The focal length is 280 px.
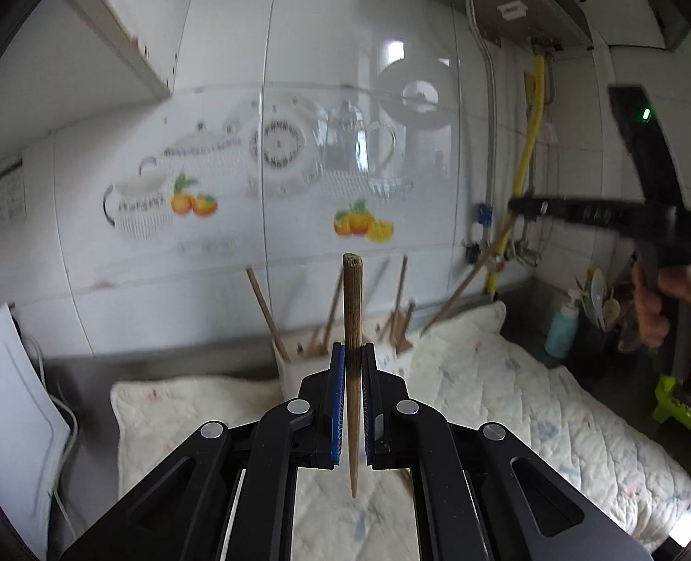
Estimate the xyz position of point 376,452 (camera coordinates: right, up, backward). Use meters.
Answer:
(0.007, -0.043, -0.061)

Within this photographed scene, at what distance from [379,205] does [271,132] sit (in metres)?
0.193

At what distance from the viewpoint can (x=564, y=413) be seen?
33.2 cm

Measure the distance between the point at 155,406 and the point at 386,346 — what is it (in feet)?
1.207

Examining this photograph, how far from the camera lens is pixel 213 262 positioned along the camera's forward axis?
353 mm

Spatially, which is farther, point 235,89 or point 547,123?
point 547,123

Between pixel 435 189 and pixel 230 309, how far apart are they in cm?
37.8

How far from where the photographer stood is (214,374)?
37.9 cm

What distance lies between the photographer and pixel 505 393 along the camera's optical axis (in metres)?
0.414

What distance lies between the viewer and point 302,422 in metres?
0.071

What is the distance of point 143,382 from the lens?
1.081 ft

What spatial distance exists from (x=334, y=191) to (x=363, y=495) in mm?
404

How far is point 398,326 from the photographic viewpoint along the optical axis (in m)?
0.416

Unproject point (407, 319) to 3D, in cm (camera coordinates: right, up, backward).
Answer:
(9.4, -5.9, -41.6)

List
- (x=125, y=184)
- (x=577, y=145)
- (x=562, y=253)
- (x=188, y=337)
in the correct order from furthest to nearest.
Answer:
(x=562, y=253), (x=577, y=145), (x=188, y=337), (x=125, y=184)

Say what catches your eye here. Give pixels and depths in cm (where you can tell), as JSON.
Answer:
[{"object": "wooden chopstick", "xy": [352, 304]}, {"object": "white utensil holder", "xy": [297, 368], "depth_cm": 30.9}, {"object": "quilted mat", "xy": [511, 395], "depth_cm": 40.5}]

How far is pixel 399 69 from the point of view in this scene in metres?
0.344

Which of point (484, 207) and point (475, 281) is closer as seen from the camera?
point (484, 207)
